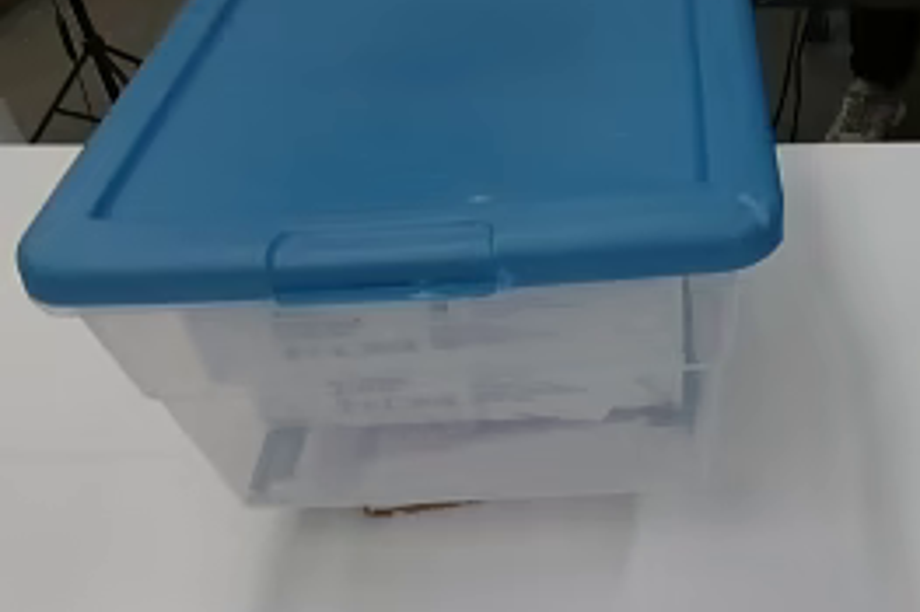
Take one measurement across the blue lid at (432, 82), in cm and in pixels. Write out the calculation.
Actual span ≈ 28.9 cm
Edge pixels: (114, 112), (755, 52)
Span in pixels = √((755 − 114)² + (112 − 52)²) = 644 px
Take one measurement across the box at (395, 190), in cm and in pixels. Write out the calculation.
Actual span ≈ 28.9 cm
Edge pixels: (35, 220), (774, 159)
Span in pixels = √((774 − 35)² + (220 − 159)²) = 742 px
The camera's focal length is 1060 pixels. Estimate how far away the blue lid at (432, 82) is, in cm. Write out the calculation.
Depth = focal length × actual span / span in pixels = 1060 × 28.9 / 644 = 47.6 cm
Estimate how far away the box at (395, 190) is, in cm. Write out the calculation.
Depth = focal length × actual span / span in pixels = 1060 × 28.9 / 742 = 41.3 cm
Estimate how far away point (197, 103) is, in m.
0.499
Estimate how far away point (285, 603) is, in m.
0.530
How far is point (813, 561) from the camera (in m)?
0.524
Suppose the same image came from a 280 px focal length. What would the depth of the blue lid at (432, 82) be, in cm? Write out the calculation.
Depth = focal length × actual span / span in pixels = 280 × 28.9 / 644 = 12.6 cm
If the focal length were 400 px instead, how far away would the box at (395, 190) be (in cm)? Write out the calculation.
Depth = focal length × actual span / span in pixels = 400 × 28.9 / 742 = 15.6 cm
